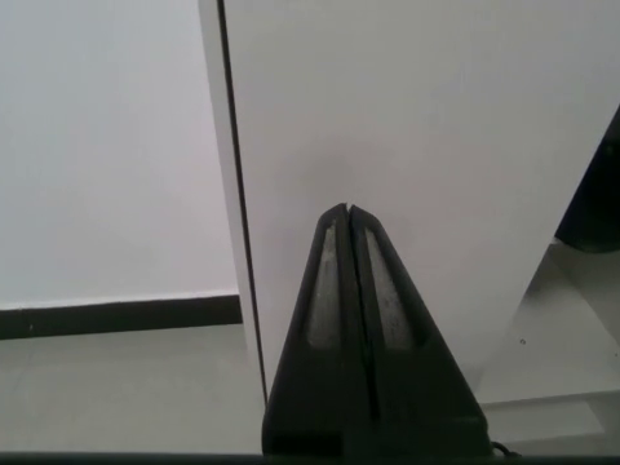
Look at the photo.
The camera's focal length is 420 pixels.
Which is closest to the camera between the spot at (127,92) and the spot at (249,406)? Answer in JSON.
Answer:
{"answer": "spot at (127,92)"}
What's the distance to the spot at (234,147) from the camera position (millimetres)? A rough figure will do. Answer in JSON.
Answer:
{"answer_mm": 229}
How far back from the lens is the spot at (269,326) (millimetres)? A rough figure will do. Answer in JSON.
Answer:
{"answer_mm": 327}
Are the camera and the spot at (452,217) more than 200 mm apart? Answer in JSON.
Answer:
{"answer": true}
Under 290 mm from the camera, the spot at (171,220)? Answer in JSON.
Answer:
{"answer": false}
Give me the depth of the spot at (277,159). (in millimetres) A rough figure will do. Answer in JSON.
Answer:
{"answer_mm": 239}
